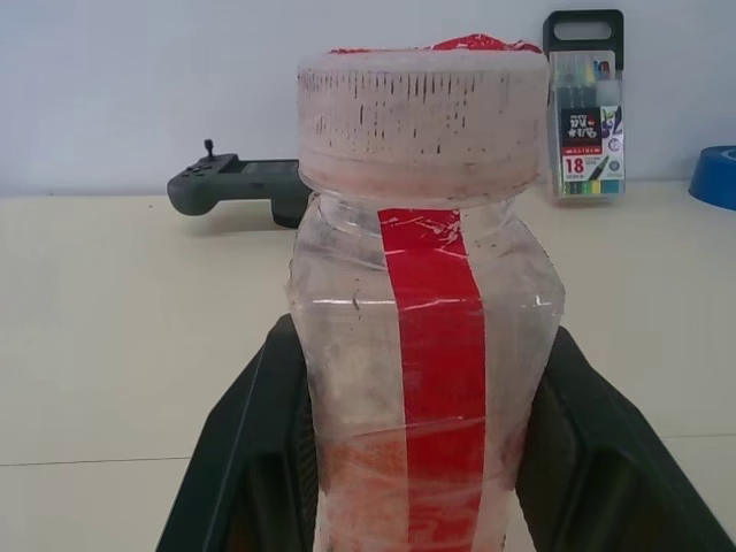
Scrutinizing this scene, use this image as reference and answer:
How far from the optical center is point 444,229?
65 mm

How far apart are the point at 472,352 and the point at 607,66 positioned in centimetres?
51.3

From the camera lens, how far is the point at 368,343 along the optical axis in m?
0.06

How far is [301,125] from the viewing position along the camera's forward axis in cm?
6.6

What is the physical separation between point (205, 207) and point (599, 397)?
1.255ft

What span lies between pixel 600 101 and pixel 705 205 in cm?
15.9

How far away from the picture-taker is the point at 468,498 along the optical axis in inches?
2.81

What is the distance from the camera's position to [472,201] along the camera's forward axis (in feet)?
0.21

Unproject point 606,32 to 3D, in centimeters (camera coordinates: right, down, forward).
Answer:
(24.4, -25.2, 46.2)

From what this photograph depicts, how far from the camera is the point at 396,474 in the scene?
0.07m

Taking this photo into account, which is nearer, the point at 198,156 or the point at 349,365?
the point at 349,365

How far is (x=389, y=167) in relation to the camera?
0.202 ft

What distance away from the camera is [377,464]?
0.07 metres

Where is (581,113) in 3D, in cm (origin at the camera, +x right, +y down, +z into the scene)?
(21.3, -16.5, 45.3)

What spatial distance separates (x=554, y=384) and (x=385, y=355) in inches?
1.02

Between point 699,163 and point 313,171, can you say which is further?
point 699,163

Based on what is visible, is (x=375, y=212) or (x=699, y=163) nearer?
(x=375, y=212)

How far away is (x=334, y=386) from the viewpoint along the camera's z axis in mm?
67

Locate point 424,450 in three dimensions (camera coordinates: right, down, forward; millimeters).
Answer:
(8, 25, 67)

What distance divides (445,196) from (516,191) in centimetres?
1.1

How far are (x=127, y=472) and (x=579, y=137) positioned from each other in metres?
0.46
